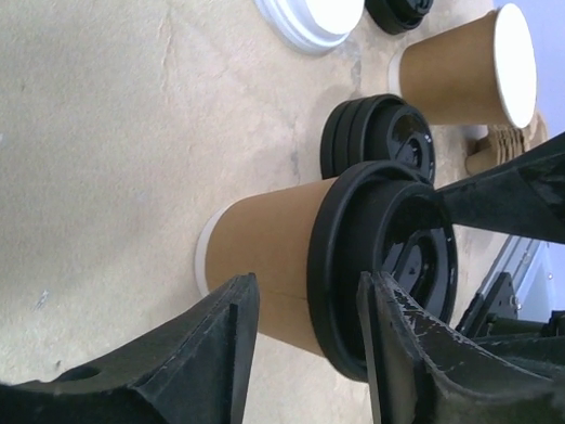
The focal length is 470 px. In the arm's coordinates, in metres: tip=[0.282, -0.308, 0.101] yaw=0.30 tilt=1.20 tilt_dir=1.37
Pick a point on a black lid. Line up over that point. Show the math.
Black lid: at (381, 227)
Where the gripper would land: (153, 275)
Error right in the image ≈ 0.022 m
Error up in the image ≈ 0.018 m
Image right, in the arm's axes = (cos(yaw), sin(yaw)) = (cos(0.30), sin(0.30)) = (0.955, 0.296)
Image up, in the arm's axes = (-sin(yaw), cos(yaw)) = (-0.296, 0.955)
Move = error right × image right + error up × image up = 0.022 × (0.955, 0.296) + 0.018 × (-0.296, 0.955) = (0.016, 0.024) m
Target = tip + move = (0.282, -0.308) + (0.016, 0.024) = (0.298, -0.284) m
Distance to move = √(0.016² + 0.024²) = 0.029 m
Lined up before moving (within 0.02 m)? 0.029 ≥ 0.02, so no
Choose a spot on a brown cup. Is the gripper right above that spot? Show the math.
Brown cup: at (464, 74)
Where the gripper would land: (153, 275)
Error right in the image ≈ 0.184 m
Error up in the image ≈ 0.136 m
Image right, in the arm's axes = (cos(yaw), sin(yaw)) = (cos(0.30), sin(0.30)) = (0.955, 0.296)
Image up, in the arm's axes = (-sin(yaw), cos(yaw)) = (-0.296, 0.955)
Move = error right × image right + error up × image up = 0.184 × (0.955, 0.296) + 0.136 × (-0.296, 0.955) = (0.135, 0.184) m
Target = tip + move = (0.282, -0.308) + (0.135, 0.184) = (0.417, -0.124) m
Distance to move = √(0.135² + 0.184²) = 0.228 m
Lined up (within 0.02 m)? 0.228 ≥ 0.02, so no
